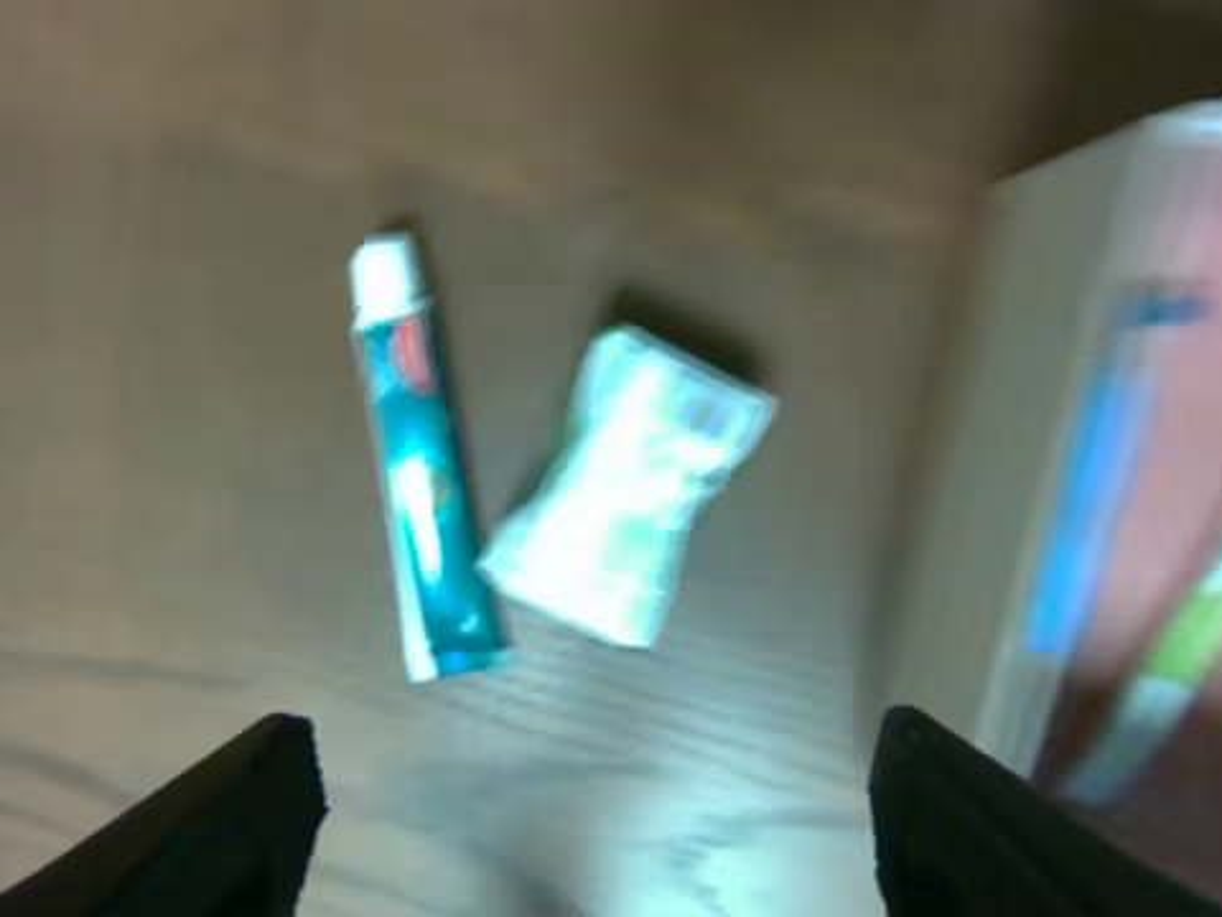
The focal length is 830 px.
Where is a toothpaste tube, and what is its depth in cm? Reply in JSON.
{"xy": [446, 602], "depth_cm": 27.5}
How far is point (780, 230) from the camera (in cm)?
25.5
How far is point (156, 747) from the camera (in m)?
0.310
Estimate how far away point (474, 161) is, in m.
0.262
